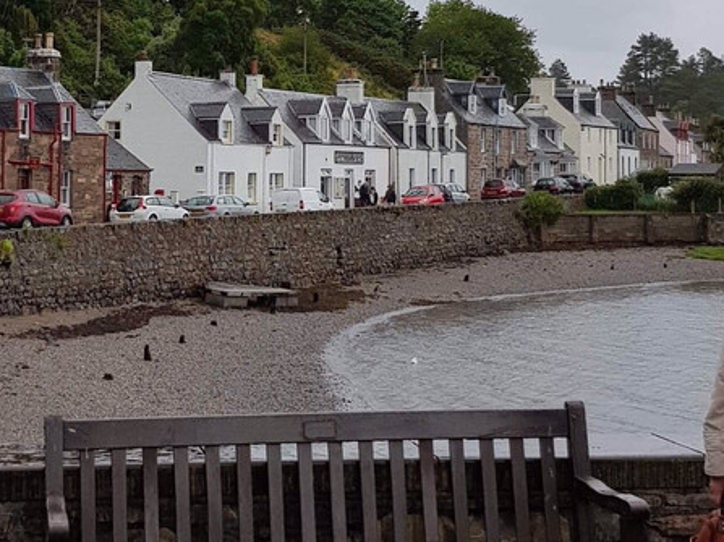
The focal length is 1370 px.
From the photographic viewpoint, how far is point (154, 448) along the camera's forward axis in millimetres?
5232

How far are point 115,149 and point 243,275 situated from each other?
14741mm

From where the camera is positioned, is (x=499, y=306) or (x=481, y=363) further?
(x=499, y=306)

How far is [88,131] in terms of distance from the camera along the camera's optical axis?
56376mm

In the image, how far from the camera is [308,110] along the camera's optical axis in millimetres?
73056

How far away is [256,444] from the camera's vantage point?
17.6 feet

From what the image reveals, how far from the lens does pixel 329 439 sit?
5.42 metres

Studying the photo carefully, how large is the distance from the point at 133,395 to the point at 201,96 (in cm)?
4091

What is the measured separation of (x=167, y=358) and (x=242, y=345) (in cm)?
359

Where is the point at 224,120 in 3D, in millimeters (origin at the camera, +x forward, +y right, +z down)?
(64233, -6499, -7104)

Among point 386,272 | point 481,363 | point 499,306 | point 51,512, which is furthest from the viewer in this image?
point 386,272

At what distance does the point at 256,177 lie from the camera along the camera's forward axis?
67.3m

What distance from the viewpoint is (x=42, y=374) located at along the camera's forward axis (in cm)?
2810

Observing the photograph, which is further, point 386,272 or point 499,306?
point 386,272

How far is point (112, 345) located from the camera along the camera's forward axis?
109 ft

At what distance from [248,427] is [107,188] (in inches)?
2143

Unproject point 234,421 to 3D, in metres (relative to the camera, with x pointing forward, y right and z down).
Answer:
(5.32, -0.50, 0.58)

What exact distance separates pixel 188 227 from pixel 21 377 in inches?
727

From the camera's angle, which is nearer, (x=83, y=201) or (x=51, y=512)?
(x=51, y=512)

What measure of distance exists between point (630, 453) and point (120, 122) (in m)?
60.1

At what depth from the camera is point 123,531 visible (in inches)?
204

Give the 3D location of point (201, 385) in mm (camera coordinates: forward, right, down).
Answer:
(28087, -3284, 2340)

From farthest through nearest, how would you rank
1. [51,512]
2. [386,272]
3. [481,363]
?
[386,272] → [481,363] → [51,512]
